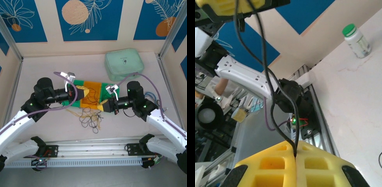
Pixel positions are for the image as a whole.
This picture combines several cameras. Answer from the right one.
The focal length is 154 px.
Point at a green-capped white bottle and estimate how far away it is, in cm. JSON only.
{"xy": [356, 41], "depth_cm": 45.1}
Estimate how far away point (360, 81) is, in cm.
44.7
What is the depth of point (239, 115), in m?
0.916
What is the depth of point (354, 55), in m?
0.534
